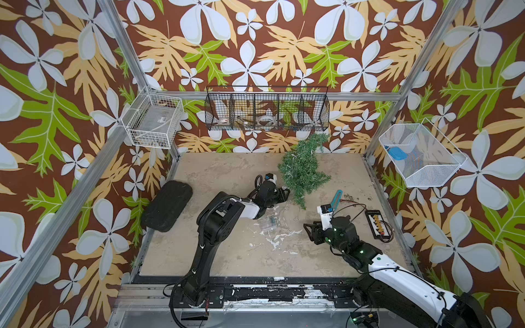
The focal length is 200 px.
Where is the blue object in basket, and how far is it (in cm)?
(398, 154), 86.7 cm
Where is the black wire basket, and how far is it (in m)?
(232, 107), 0.981 m
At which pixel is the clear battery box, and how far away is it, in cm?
(271, 223), 94.3 cm
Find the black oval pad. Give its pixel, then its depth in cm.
(163, 210), 91.8 cm
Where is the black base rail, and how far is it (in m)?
(186, 293), 0.655 m
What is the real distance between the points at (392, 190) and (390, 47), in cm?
66.4
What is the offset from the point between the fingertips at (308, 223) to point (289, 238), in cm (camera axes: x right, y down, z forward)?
-7.0, 8.2, 6.3
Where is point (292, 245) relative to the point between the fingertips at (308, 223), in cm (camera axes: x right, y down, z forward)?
-5.9, 10.6, 4.7
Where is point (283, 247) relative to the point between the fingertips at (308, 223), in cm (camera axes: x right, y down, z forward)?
-10.3, 11.3, 3.9
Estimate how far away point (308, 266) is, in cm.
83.6
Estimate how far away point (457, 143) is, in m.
0.693
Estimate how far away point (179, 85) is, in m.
0.931
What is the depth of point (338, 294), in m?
0.764
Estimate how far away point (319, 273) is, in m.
0.815
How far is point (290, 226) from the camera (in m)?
0.945
